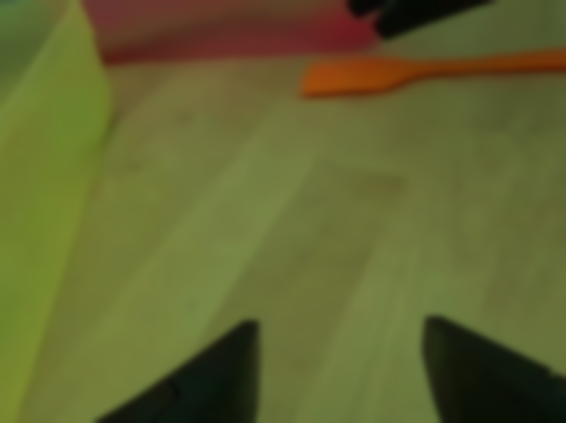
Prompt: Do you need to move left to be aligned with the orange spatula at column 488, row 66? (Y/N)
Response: N.

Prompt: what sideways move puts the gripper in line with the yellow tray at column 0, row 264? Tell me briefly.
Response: 0.120 metres left, approximately.

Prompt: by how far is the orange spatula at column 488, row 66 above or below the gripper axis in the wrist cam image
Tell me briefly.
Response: Estimate: 0.070 metres up.

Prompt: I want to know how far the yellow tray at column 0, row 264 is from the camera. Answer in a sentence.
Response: Its depth is about 0.166 metres.

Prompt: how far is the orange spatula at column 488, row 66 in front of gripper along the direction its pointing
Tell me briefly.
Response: 0.184 metres ahead.

